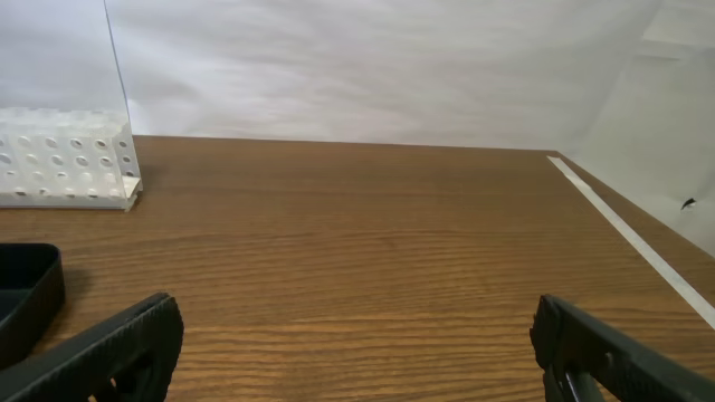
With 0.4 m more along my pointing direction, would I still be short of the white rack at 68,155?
no
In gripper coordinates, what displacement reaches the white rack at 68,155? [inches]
left 11.7 in; down 2.3 in; forward 10.6 in
